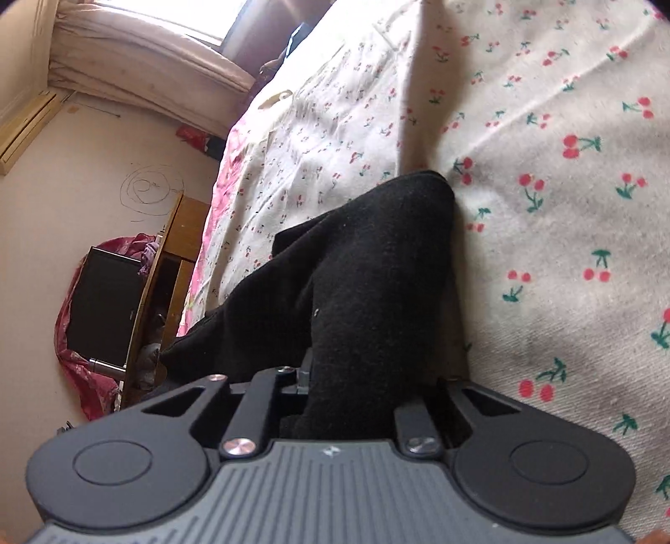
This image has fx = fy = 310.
Question: What distance separates pixel (136, 287) from the camera, in metres? Reply in plain English.
Answer: Pixel (136, 287) sits about 1.5 m away.

Question: Please report the distance between the lens and the black monitor at (105, 301). Measure in metres. Reply in plain English.
Answer: The camera is 1.3 m from the black monitor at (105, 301).

Question: If I'm looking through this camera, how far away is the wooden desk at (168, 268), in metres? Reply in plain English.
Answer: Close to 1.3 m.

